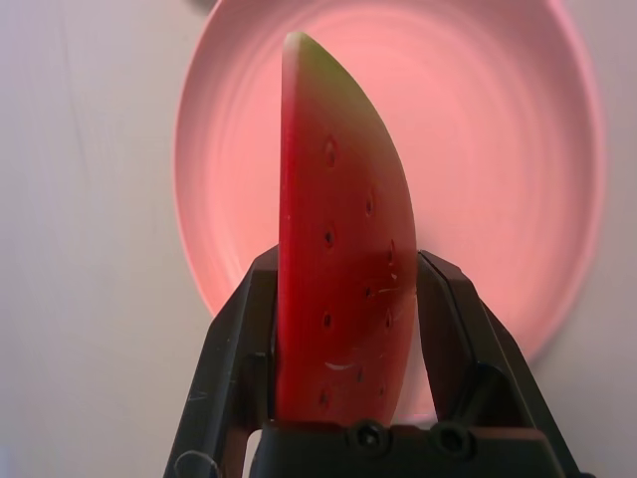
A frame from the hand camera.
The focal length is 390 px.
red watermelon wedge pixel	(338, 268)
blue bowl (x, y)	No blue bowl in this image.
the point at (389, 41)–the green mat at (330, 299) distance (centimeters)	Not in this picture.
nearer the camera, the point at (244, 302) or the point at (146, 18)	point at (244, 302)
